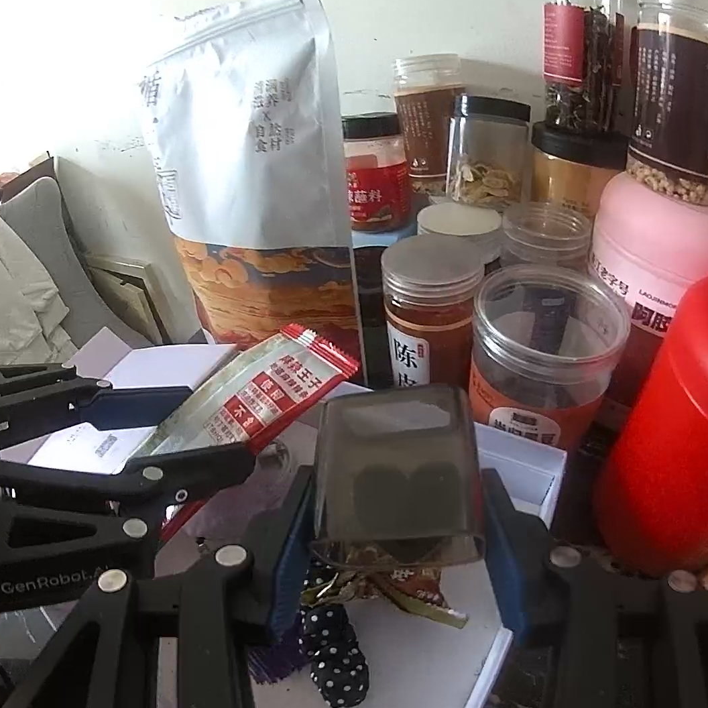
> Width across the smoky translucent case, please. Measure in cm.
Probably around 4.4 centimetres.
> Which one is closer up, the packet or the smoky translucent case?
The smoky translucent case, by the look of it.
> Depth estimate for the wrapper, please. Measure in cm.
I'd say 16.5 centimetres.
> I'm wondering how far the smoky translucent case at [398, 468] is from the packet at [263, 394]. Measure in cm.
Around 8.8 centimetres.
